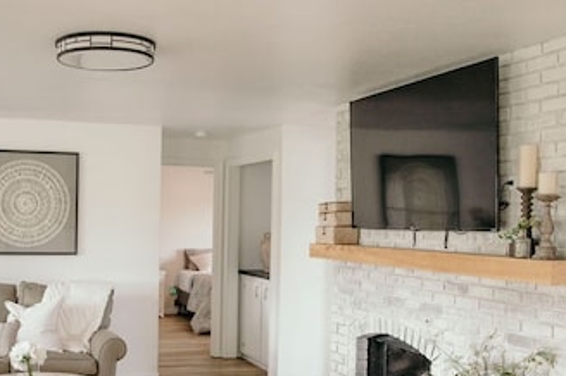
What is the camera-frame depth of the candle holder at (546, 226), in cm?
323.6
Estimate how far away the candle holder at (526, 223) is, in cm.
340.0
